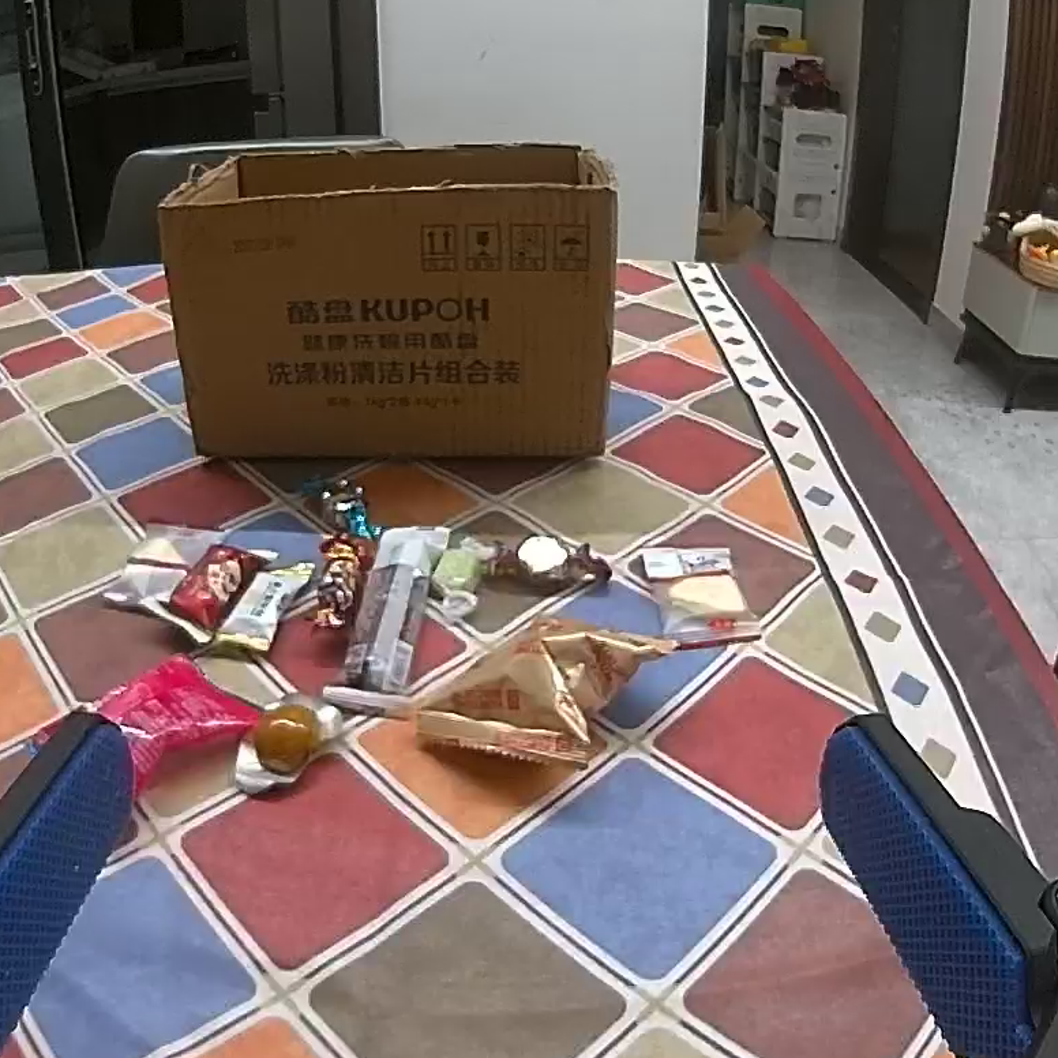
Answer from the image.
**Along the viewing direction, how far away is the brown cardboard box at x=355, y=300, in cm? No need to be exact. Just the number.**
41

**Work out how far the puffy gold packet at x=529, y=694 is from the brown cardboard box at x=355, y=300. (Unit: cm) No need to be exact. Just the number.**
22

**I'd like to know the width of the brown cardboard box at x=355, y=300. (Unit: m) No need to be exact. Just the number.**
0.23

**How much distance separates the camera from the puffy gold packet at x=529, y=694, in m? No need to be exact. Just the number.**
0.27

